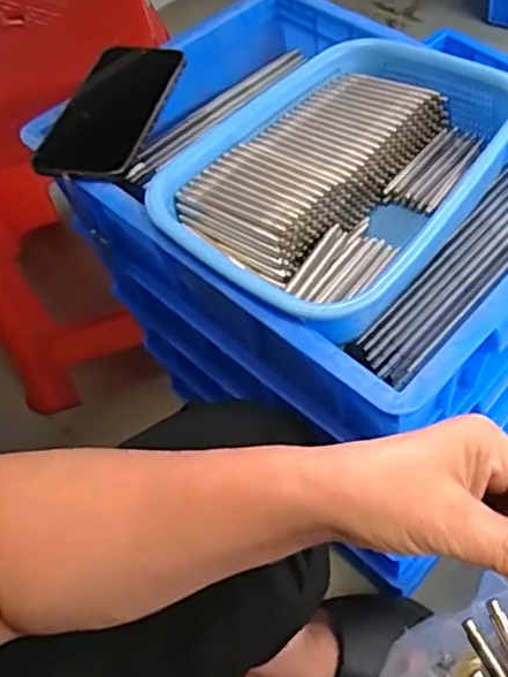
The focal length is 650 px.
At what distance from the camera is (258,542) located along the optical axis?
32.4 cm

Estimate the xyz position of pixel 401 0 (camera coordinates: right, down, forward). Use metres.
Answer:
(0.372, -0.848, 1.514)

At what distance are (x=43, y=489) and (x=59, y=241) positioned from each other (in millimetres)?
963

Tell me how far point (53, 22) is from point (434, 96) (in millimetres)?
433

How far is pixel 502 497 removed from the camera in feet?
0.988

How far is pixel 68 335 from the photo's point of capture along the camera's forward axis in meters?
0.909

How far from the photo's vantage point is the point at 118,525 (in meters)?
0.336

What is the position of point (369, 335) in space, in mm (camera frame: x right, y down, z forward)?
(88, -3, 466)

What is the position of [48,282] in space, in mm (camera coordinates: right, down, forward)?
(-372, -114, 1325)

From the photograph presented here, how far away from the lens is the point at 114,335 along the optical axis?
92.0cm

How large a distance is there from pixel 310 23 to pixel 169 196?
0.904ft

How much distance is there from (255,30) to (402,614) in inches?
25.40

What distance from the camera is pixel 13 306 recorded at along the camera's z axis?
0.885 meters

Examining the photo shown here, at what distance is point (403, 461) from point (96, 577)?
16.2 cm

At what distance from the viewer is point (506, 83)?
0.480 m

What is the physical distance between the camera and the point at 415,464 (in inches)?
11.32

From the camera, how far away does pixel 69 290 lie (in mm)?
1342
